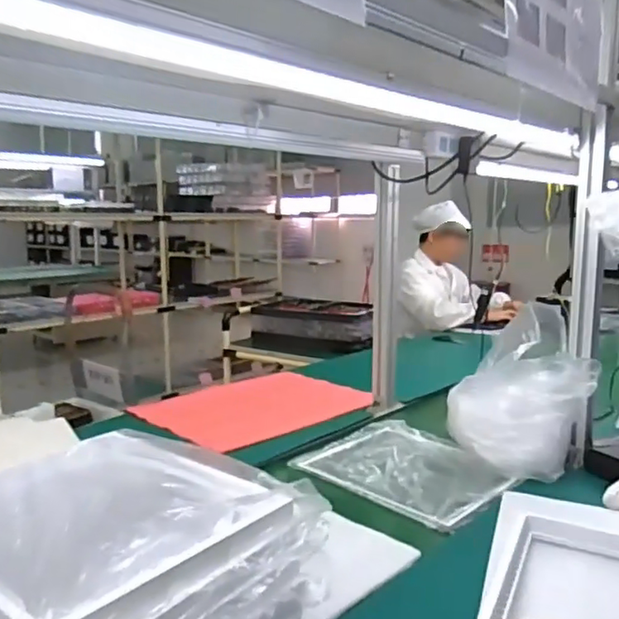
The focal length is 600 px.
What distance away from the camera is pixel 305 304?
229.4cm

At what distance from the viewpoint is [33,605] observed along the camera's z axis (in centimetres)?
44.5

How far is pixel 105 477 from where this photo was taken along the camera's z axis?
67.7cm

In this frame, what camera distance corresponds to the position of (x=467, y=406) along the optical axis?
1063mm

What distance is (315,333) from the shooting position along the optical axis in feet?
7.142

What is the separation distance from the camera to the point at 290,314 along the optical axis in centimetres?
220.2

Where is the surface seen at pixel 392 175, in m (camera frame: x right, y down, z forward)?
(0.179, -0.290, 1.287)

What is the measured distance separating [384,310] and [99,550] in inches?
36.13

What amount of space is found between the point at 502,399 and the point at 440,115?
0.524 metres

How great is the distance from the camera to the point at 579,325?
1048 millimetres

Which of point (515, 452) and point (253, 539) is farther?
point (515, 452)

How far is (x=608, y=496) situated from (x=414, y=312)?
4.752 feet

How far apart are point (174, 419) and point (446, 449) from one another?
0.622 metres

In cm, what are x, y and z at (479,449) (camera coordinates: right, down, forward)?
(29.8, 24.6, 104.7)

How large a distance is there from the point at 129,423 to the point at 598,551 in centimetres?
102.2

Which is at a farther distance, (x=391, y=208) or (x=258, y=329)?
(x=258, y=329)

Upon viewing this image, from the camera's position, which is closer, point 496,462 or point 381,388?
point 496,462

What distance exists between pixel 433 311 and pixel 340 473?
1.250 metres

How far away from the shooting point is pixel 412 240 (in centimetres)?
241.4

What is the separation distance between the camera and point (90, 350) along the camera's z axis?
278.6 centimetres

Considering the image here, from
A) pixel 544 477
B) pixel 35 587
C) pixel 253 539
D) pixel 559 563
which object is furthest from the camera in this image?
pixel 544 477

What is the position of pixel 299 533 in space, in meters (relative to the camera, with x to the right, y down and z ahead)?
(-0.010, 0.227, 0.605)

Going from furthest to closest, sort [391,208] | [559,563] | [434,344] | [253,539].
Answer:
[434,344] > [391,208] > [559,563] > [253,539]
